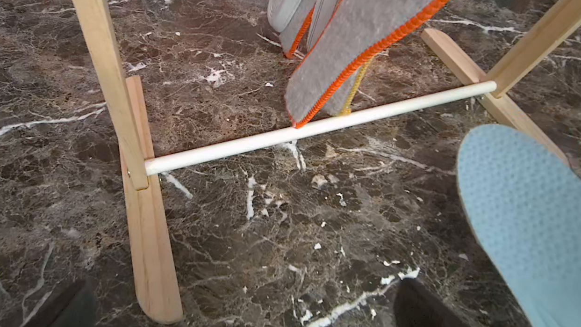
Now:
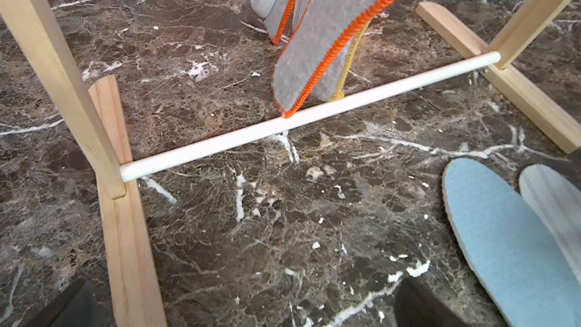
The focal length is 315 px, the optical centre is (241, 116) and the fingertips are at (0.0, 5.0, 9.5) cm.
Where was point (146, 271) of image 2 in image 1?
[164, 256]
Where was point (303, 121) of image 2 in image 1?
[311, 132]
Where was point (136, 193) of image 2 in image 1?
[157, 186]
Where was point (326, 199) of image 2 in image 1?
[328, 205]
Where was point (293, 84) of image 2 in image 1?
[306, 98]
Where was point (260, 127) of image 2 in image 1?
[273, 135]
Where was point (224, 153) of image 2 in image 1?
[237, 156]
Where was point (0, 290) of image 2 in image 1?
[32, 264]
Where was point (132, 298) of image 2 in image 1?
[152, 279]
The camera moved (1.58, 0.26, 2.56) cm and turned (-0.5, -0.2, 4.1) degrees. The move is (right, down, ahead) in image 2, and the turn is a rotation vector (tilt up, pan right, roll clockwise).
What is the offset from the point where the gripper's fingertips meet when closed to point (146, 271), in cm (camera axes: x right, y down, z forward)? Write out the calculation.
In image 1: (164, 256)
Lens distortion: small
Corrected for the turn = (164, 256) rotated by (0.5, 0.2, -4.1) degrees = (176, 258)
Parallax in x = 176 − 146 = 30 px
Pixels from centre = 176 − 241 = -65 px
Depth = (focal length × move right − pixels from centre × move ahead) ÷ parallax = (315 × 1.58 − (-65) × 2.56) ÷ 30 = (497.7 − (-166.4)) ÷ 30 = 664.1 ÷ 30 = 22.1 cm
Right of the camera ≈ -6.7 cm
Down from the camera ≈ 10.1 cm
From the fingertips = (right, down, depth) − fingertips = (-6.7, 10.1, 22.1) − (0.0, 5.0, 9.5) = (-6.7, 5.1, 12.6) cm
Would the fingertips close on that exact spot? no
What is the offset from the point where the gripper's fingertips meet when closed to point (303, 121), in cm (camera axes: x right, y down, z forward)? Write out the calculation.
In image 1: (311, 132)
Lens distortion: small, but non-square pixels can throw off triangulation
Depth by eye ≈ 28.9 cm
Right of the camera = (x − centre x) × depth ÷ focal length = (303 − 241) × 28.9 ÷ 315 = 5.7 cm
Down from the camera = (y − centre y) × depth ÷ focal length = (121 − 116) × 28.9 ÷ 315 = 0.5 cm
From the fingertips = (right, down, depth) − fingertips = (5.7, 0.5, 28.9) − (0.0, 5.0, 9.5) = (5.7, -4.5, 19.4) cm
Would the fingertips close on that exact spot? no
